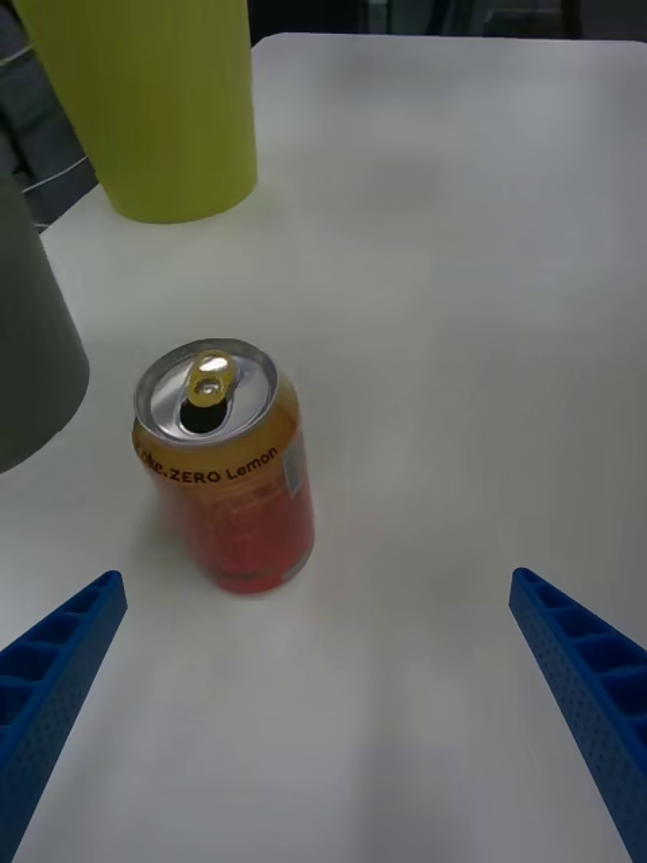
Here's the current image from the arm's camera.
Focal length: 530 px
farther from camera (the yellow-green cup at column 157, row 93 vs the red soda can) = the yellow-green cup
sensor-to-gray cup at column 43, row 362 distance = 32.8 cm
